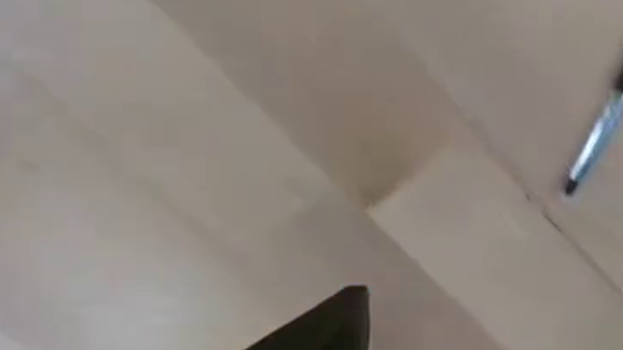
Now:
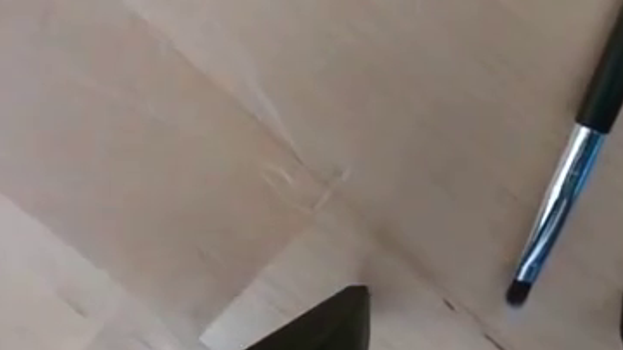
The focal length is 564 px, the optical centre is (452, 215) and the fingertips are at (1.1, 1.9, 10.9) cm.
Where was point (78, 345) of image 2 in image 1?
[295, 213]
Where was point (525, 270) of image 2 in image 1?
[576, 174]
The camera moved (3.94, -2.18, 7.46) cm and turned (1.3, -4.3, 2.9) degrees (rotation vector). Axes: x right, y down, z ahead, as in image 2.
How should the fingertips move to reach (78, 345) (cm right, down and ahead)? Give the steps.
Match in image 1: (295, 213)
Lens distortion: small
Without the rotation = (295, 213) rotated by (-1.3, 4.3, -2.9) degrees = (340, 232)
Disparity in x = 340 - 78 = 262 px
Pixels from centre = 340 - 452 = -112 px
Depth = (focal length · move right - pixels from centre · move ahead) / disparity = (564 · 3.94 - (-112) · 7.46) / 262 = (2222.16 - (-835.52)) / 262 = 3057.68 / 262 = 11.7 cm
Right of the camera = (x - centre x) · depth / focal length = (78 - 452) · 11.7 / 564 = -7.8 cm
Down from the camera = (y - centre y) · depth / focal length = (345 - 215) · 11.7 / 564 = 2.7 cm
Offset = (right, down, depth) - fingertips = (-7.8, 2.7, 11.7) - (1.1, 1.9, 10.9) = (-8.9, 0.8, 0.8) cm
Between the fingers? no
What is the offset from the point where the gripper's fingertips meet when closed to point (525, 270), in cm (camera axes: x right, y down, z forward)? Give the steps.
Match in image 1: (576, 174)
Lens distortion: small
Without the rotation = (576, 174) rotated by (-1.3, 4.3, -2.9) degrees = (619, 179)
Disparity in x = 619 - 525 = 94 px
Pixels from centre = 619 - 452 = 167 px
Depth = (focal length · move right - pixels from centre · move ahead) / disparity = (564 · 3.94 - 167 · 7.46) / 94 = (2222.16 - 1245.82) / 94 = 976.34 / 94 = 10.4 cm
Right of the camera = (x - centre x) · depth / focal length = (525 - 452) · 10.4 / 564 = 1.3 cm
Down from the camera = (y - centre y) · depth / focal length = (270 - 215) · 10.4 / 564 = 1.0 cm
Offset = (right, down, depth) - fingertips = (1.3, 1.0, 10.4) - (1.1, 1.9, 10.9) = (0.2, -0.9, -0.5) cm
Between the fingers? maybe
